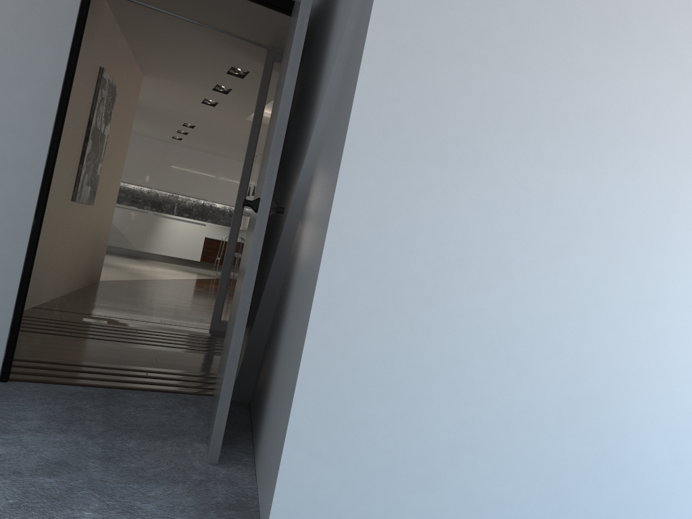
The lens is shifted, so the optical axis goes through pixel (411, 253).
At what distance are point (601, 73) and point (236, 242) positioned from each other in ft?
12.8

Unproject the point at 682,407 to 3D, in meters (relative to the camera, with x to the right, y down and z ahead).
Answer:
(0.95, 0.54, 2.08)

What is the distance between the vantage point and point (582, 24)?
6.25 ft

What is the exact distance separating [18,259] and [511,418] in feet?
7.26

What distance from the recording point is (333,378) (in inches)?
66.6

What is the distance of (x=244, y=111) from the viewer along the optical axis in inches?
315

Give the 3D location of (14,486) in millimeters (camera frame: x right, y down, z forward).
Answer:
(-1146, 671, 1716)

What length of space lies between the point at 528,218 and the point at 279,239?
44.5 inches

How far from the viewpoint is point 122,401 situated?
2693 millimetres

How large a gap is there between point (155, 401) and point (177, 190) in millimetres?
10900

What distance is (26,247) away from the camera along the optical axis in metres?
2.61

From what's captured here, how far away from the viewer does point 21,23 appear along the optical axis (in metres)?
2.55

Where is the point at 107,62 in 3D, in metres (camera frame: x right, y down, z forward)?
(-2.69, -1.69, 5.25)

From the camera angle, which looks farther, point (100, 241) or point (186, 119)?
point (186, 119)

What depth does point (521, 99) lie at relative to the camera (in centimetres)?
185

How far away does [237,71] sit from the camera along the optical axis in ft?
20.3

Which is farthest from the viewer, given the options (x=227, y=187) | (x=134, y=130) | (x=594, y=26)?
(x=227, y=187)

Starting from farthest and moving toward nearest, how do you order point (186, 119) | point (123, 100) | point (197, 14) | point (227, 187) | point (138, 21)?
point (227, 187) → point (186, 119) → point (123, 100) → point (138, 21) → point (197, 14)

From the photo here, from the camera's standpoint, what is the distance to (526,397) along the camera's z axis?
1.89 meters

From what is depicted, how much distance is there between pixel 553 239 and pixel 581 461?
0.74m

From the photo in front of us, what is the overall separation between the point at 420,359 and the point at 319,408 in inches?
12.8

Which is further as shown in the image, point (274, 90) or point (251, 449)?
point (274, 90)

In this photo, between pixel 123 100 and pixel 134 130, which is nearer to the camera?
pixel 123 100
